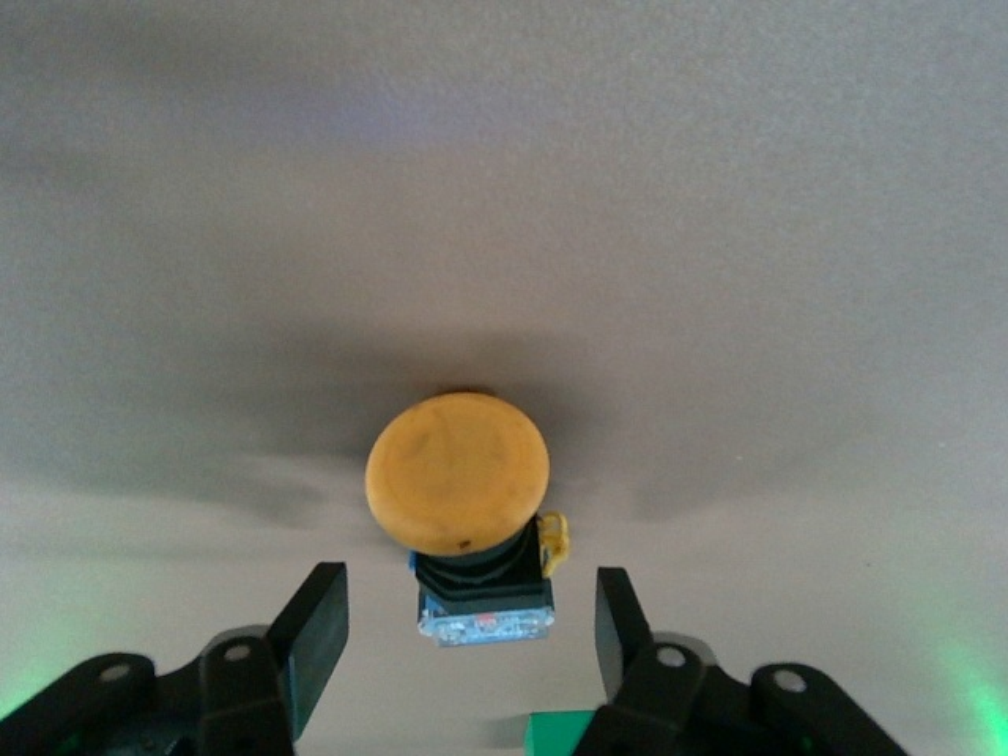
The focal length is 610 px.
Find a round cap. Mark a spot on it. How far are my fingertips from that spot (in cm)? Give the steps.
Where the fingertips would meet: at (470, 615), depth ≈ 16.4 cm
Round cap: at (457, 476), depth ≈ 12.1 cm
Forward = object depth − fingertip depth = 12.1 − 16.4 = -4.3 cm
Right of the fingertips ≈ 0.0 cm
Down from the fingertips ≈ -4.4 cm
Total distance = √(forward² + right² + down²) = √((-4.3)² + 0.0² + (-4.4)²) = 6.2 cm
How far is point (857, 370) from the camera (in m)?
0.141
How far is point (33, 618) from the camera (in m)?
0.208
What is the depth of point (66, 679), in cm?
10.3
